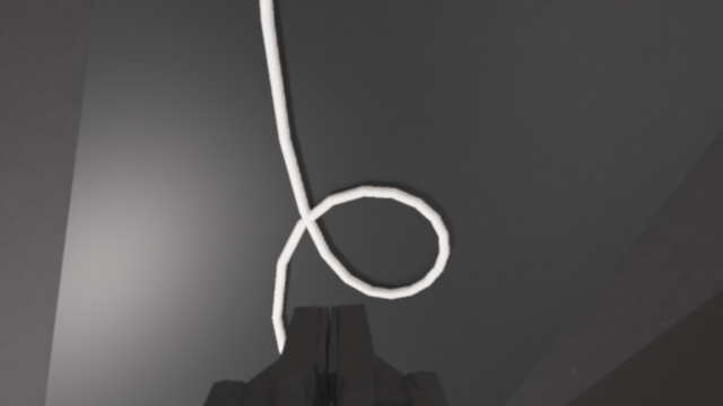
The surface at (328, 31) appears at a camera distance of 19.7 cm.
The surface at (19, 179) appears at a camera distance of 22.4 cm.
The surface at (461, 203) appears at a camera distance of 23.9 cm.
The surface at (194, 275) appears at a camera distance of 25.4 cm.
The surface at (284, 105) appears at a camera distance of 20.7 cm.
